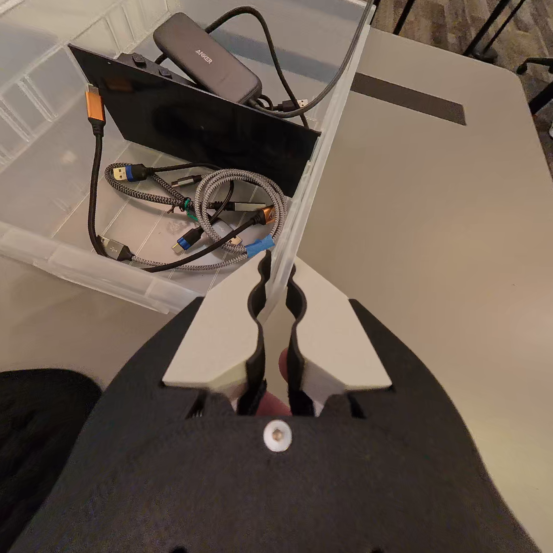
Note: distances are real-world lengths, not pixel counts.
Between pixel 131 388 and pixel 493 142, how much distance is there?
48.4 centimetres

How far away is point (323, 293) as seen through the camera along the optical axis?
0.097 m

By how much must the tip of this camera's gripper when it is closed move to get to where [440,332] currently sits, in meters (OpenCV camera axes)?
(0.149, 0.066, 0.059)

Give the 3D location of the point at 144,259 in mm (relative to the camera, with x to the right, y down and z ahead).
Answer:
(-113, -14, 198)

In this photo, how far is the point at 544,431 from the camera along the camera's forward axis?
19.1cm

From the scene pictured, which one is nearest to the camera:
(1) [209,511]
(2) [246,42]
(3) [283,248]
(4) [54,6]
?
(1) [209,511]

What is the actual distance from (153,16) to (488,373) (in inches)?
19.26

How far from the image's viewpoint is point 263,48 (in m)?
0.333

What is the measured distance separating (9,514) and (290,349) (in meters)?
0.183

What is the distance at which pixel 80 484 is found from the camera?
0.150 feet

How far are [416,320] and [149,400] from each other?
22.2cm

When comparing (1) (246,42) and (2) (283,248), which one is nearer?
(2) (283,248)

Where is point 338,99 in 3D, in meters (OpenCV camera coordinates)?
(0.044, -0.126, 0.165)

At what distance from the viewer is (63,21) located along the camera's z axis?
177mm

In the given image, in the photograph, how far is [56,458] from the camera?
13.6 cm

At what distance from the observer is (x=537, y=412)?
0.644ft

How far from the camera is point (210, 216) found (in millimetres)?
213

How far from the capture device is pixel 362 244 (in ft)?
0.771

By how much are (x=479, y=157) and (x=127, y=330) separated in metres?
0.453

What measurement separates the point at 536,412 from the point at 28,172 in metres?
0.460

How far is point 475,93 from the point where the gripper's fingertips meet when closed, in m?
0.468

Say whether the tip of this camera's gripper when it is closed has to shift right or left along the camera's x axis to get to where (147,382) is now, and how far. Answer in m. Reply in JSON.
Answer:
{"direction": "left", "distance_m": 0.036}

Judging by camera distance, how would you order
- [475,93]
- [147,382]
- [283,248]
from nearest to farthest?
[147,382] < [283,248] < [475,93]

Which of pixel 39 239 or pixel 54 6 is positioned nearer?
pixel 39 239

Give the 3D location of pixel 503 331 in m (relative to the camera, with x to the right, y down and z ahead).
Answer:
(0.215, 0.052, 0.220)

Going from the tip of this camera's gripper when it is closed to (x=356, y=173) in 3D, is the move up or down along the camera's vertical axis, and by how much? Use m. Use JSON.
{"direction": "up", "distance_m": 0.104}
